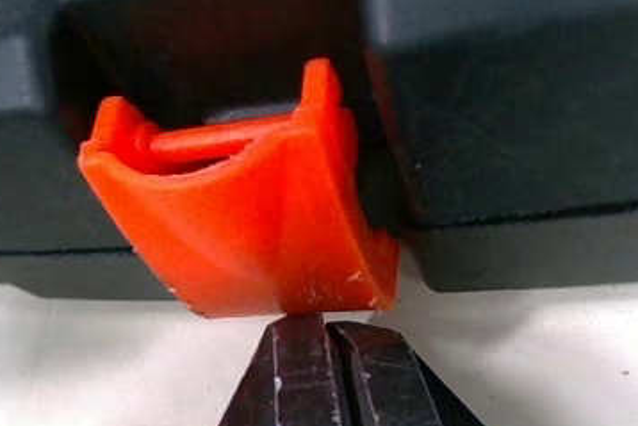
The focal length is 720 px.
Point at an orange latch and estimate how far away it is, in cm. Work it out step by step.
Position in the image: (243, 209)
Edge pixels: (117, 227), (355, 182)
Size in the image = √((355 - 117)² + (227 - 182)²) = 242 px
True size ≈ 2.7 cm
Distance from the camera = focal length · true size / size in the image = 720 · 2.7 / 242 = 8.0 cm
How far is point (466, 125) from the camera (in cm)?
6.7
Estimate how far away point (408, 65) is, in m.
0.06
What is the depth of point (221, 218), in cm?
7.7
